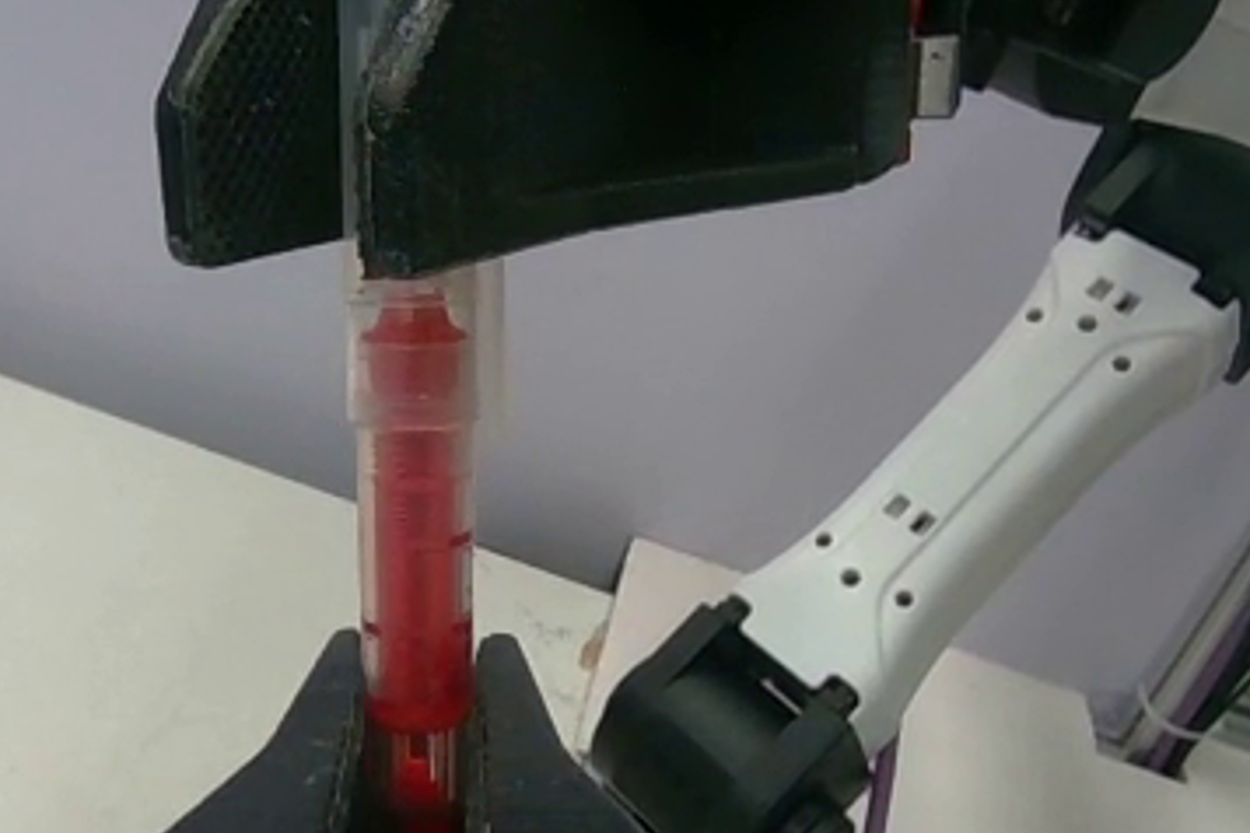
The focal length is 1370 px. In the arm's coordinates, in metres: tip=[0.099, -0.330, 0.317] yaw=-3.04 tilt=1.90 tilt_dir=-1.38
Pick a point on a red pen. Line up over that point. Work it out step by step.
Red pen: pixel (414, 537)
Spot straight below the gripper: (422, 732)
Error right in the picture ≈ -0.008 m
Error up in the picture ≈ -0.020 m (measured parallel to the ground, though from here the point appears above the landing spot)
Picture right, in the arm's axes = (cos(yaw), sin(yaw)) = (cos(-3.04), sin(-3.04)) = (-0.995, -0.101)
Picture up, in the arm's axes = (-sin(yaw), cos(yaw)) = (0.101, -0.995)
Move = error right × picture right + error up × picture up = -0.008 × (-0.995, -0.101) + (-0.020) × (0.101, -0.995) = (0.006, 0.021) m
Goal = tip + move = (0.099, -0.330) + (0.006, 0.021) = (0.105, -0.309) m
Length of the move = √(0.006² + 0.021²) = 0.022 m
Lined up already (within 0.02 m)? 0.022 ≥ 0.02, so no
